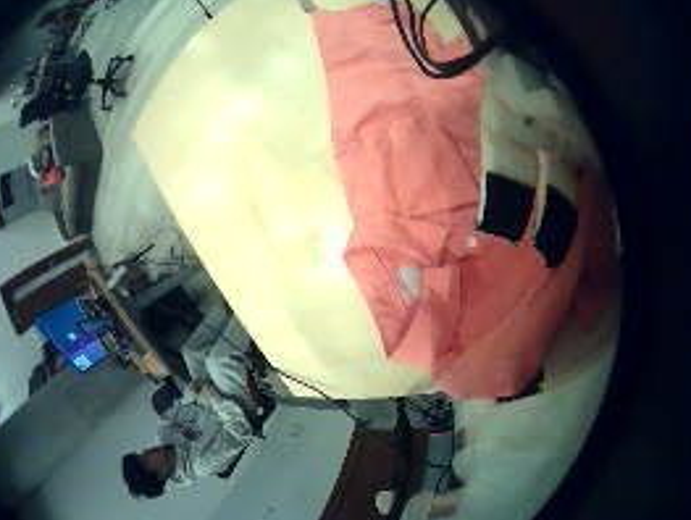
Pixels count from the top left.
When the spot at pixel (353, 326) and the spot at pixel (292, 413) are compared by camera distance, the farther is the spot at pixel (292, 413).
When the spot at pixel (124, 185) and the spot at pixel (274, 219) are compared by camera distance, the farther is the spot at pixel (124, 185).
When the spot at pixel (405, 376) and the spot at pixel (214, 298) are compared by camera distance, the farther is the spot at pixel (214, 298).
